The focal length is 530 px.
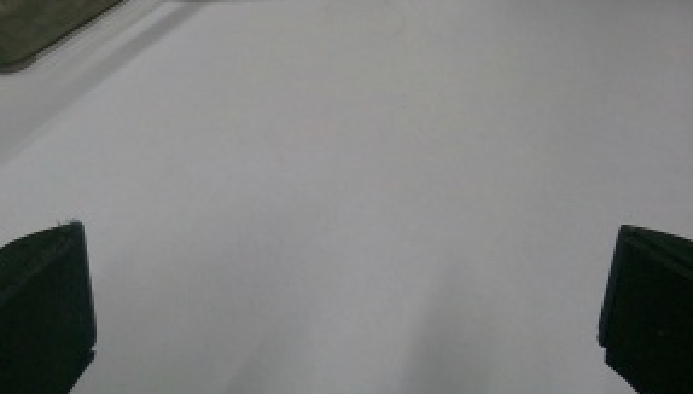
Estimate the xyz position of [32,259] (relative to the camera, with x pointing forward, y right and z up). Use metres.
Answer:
(0.067, -0.043, -0.009)

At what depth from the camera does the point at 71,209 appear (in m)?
0.160

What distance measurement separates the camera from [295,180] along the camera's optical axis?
18.3 cm

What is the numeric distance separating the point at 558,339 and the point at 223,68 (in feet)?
0.527

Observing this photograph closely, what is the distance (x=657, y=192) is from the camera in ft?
0.681

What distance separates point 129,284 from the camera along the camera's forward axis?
5.76 inches

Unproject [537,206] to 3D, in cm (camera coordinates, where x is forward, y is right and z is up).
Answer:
(19.3, 6.7, -0.4)

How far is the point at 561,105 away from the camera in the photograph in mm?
235

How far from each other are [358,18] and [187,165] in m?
0.126

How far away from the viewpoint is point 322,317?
0.491ft

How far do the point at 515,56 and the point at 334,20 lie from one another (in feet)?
0.286

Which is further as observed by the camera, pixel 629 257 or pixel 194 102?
pixel 194 102

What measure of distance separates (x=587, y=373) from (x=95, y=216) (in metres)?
0.154

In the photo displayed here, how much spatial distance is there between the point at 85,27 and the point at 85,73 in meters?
0.033

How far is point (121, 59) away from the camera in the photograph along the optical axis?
0.697ft

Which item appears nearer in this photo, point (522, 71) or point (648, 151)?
point (648, 151)

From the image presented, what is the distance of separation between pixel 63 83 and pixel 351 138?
11.5 cm

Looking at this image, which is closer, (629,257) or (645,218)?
(629,257)

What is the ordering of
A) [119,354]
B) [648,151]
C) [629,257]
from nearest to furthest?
[629,257] < [119,354] < [648,151]

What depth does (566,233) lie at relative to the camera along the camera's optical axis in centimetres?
18.6

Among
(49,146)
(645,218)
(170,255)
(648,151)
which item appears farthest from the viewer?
(648,151)

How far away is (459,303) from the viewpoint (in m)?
0.161

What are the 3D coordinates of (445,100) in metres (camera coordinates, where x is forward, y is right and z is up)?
(0.225, 0.041, 0.040)
